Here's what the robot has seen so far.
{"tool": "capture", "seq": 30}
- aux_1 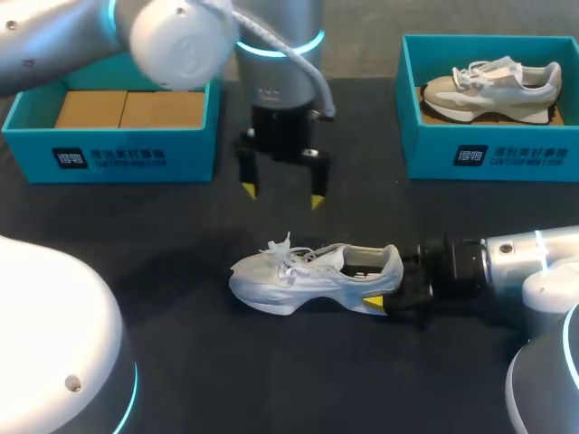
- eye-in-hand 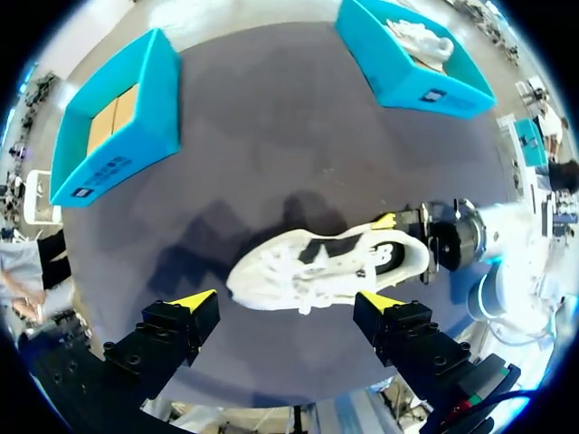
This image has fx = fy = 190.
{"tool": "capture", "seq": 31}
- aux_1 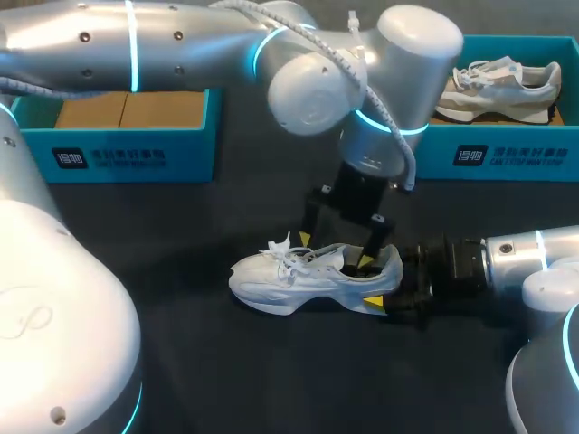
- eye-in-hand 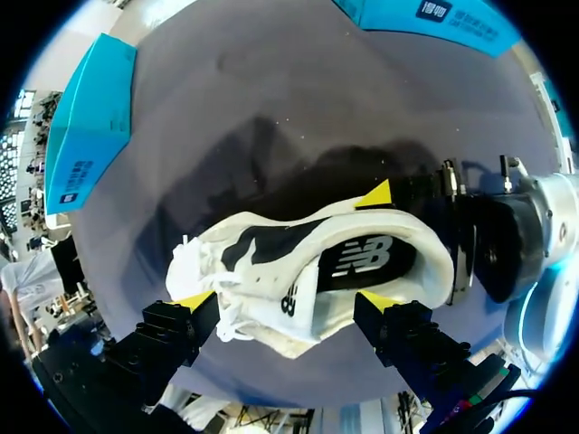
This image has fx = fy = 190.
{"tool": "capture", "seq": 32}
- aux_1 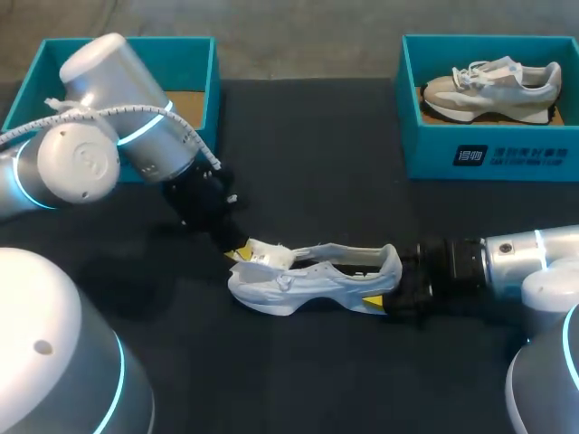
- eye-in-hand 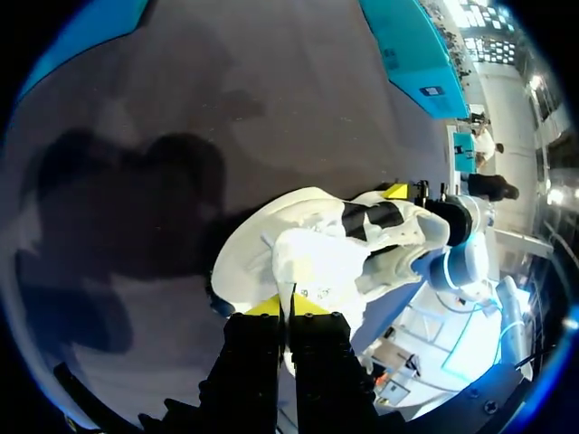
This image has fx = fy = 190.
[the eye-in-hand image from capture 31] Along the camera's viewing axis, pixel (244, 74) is 0.18 m out.
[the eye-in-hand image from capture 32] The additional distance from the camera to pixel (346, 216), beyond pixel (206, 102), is 0.04 m.
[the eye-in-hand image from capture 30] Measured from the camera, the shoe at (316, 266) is 0.23 m away.
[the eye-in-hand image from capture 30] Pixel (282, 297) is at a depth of 0.24 m.
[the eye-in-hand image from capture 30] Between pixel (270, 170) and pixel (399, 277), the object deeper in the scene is pixel (270, 170).
